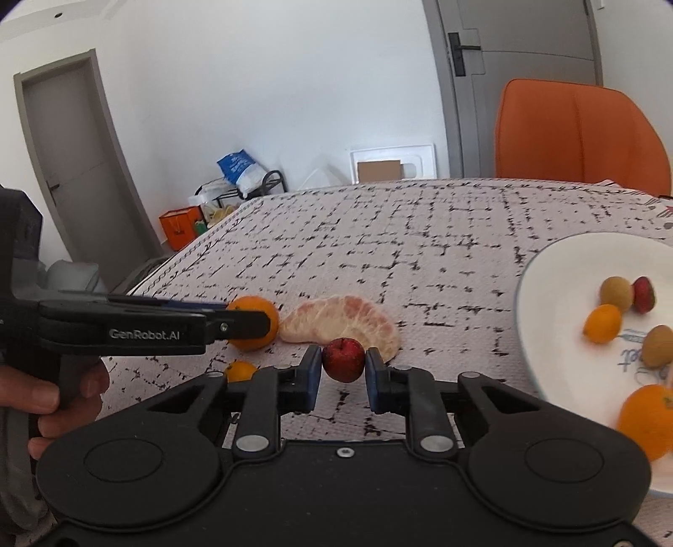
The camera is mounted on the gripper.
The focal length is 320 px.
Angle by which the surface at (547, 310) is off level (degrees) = 47
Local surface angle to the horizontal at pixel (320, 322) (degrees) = 23
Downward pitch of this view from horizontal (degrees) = 33
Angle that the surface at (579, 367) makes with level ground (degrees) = 6
